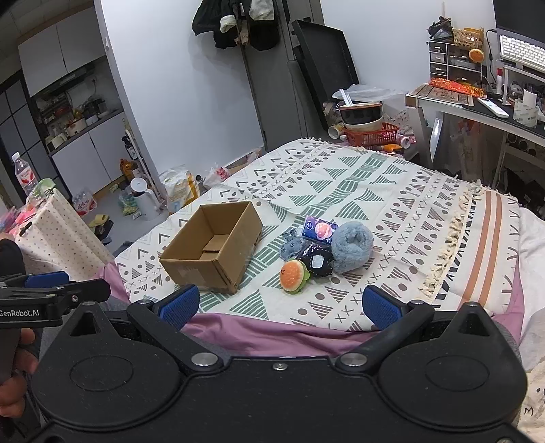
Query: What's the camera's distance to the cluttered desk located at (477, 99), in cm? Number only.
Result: 55
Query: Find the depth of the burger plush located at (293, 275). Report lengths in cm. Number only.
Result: 45
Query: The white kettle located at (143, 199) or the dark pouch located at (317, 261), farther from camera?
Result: white kettle
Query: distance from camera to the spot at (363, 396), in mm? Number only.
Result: 43
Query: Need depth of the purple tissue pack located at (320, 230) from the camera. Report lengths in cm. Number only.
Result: 52
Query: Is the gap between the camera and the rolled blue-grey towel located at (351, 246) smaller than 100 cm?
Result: yes
